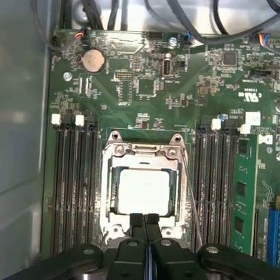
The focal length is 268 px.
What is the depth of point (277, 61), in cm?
23.7
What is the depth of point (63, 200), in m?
0.238
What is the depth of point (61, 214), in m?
0.239
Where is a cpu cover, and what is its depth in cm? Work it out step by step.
Pixel: (141, 152)
Edge pixels: (102, 185), (187, 188)
Apparent size = √((187 − 102)² + (188 − 185)²) = 85 px
Physical size ≈ 7.5 cm
Depth = focal length × physical size / apparent size = 268 × 7.5 / 85 = 23.6 cm
